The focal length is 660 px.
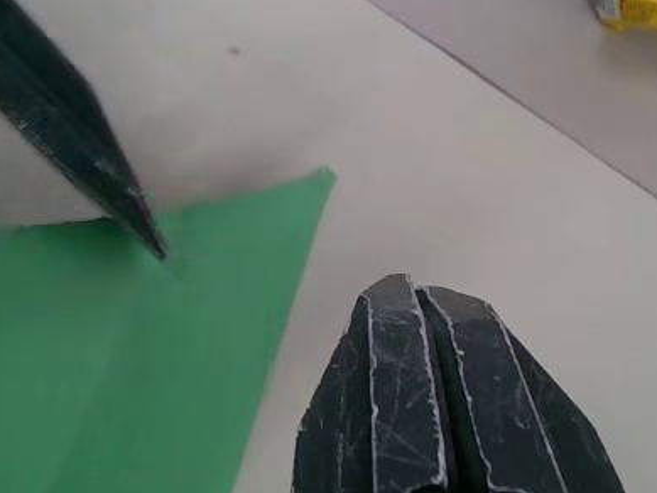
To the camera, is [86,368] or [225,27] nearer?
[86,368]

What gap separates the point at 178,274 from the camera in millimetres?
167

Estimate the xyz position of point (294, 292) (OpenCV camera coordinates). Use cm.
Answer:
(-0.9, 1.2, 17.2)

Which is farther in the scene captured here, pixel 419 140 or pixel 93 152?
pixel 419 140

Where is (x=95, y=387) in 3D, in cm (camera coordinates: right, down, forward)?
(-5.0, 3.0, 14.7)

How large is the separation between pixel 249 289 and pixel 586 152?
132mm

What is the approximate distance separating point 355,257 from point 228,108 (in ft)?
0.205

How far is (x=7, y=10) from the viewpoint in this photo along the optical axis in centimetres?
13.2

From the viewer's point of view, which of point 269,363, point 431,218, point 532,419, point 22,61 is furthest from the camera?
point 431,218

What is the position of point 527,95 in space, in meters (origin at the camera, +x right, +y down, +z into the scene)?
(0.074, -0.056, 0.238)

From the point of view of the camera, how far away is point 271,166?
0.634ft

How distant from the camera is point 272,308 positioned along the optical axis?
16.9 centimetres

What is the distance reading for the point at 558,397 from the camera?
69mm

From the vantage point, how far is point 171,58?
0.209m

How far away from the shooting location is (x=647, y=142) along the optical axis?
236 millimetres

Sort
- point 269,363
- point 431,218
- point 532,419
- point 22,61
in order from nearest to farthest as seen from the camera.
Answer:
1. point 532,419
2. point 22,61
3. point 269,363
4. point 431,218

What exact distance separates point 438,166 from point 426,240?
0.030 metres

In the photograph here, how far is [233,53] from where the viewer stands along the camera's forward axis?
0.711 feet

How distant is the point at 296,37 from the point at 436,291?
163mm

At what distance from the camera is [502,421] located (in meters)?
0.065

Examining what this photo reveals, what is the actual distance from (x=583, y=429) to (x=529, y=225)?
142mm

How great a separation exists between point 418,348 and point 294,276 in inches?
4.06

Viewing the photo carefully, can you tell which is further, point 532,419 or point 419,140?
point 419,140
